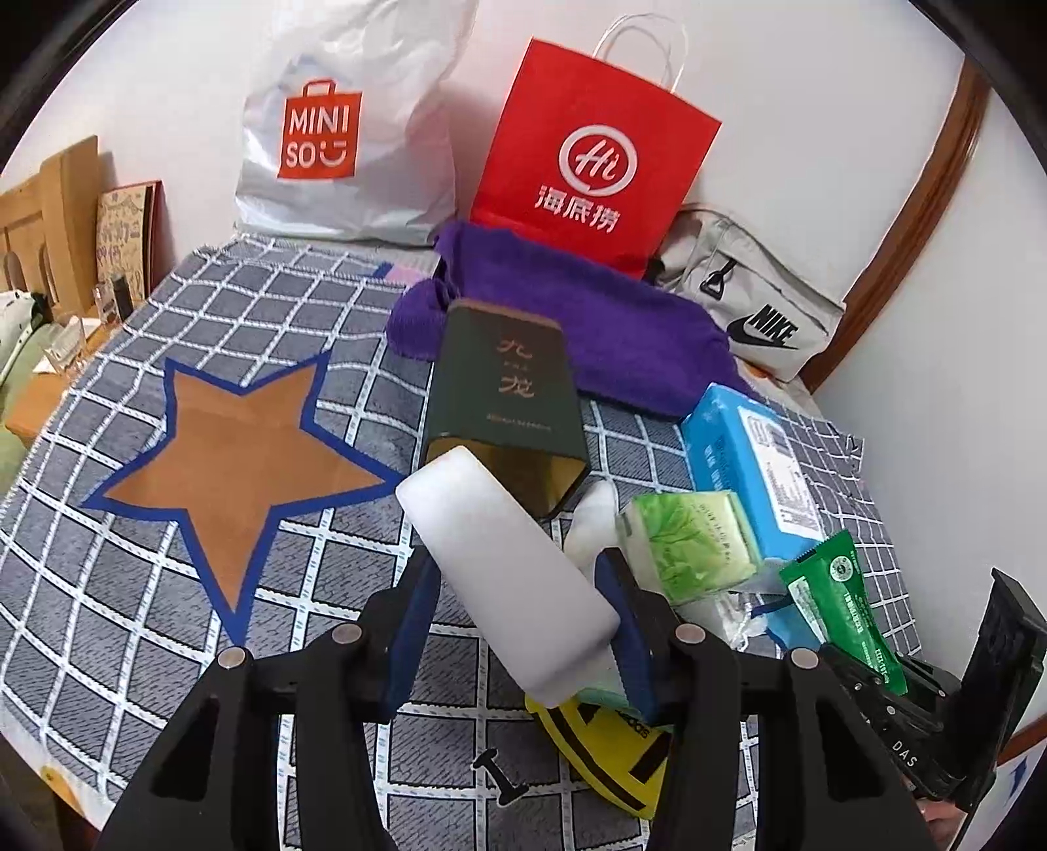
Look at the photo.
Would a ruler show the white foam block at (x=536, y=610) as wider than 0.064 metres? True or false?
False.
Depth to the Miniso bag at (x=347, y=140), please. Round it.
About 25 centimetres.
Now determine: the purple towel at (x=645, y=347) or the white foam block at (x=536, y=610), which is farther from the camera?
The purple towel.
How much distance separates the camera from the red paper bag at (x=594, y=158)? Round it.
About 34 centimetres.
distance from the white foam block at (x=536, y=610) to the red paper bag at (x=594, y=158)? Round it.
About 44 centimetres.
